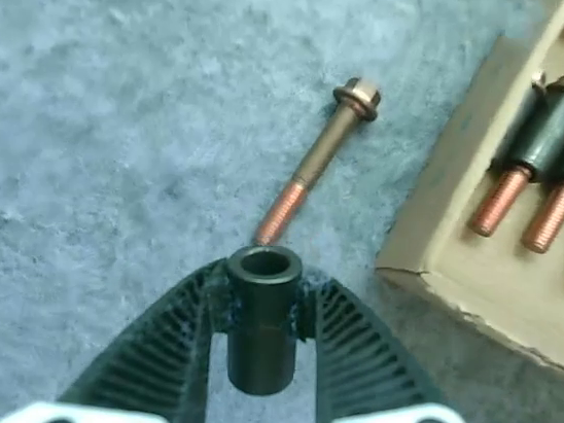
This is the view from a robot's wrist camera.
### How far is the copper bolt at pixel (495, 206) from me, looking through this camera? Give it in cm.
Its depth is about 18.2 cm.

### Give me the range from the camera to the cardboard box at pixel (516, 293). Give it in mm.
That's 189 mm.

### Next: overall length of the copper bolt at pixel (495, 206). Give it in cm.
3.2 cm end to end.

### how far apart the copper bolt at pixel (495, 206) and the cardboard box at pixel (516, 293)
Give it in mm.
Best guess: 38 mm.

